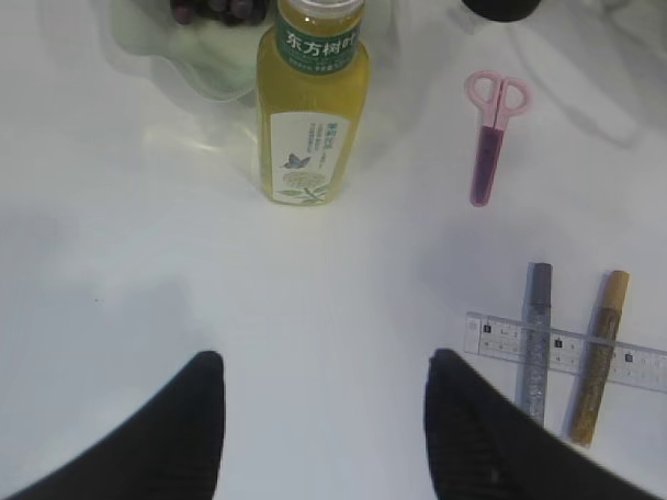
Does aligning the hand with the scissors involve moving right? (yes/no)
yes
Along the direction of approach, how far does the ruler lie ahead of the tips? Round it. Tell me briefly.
Roughly 23 cm ahead of the tips.
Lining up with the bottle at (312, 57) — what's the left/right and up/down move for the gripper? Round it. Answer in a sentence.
Adjust 1 cm left and 6 cm up.
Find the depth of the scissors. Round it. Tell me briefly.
45 cm or so.
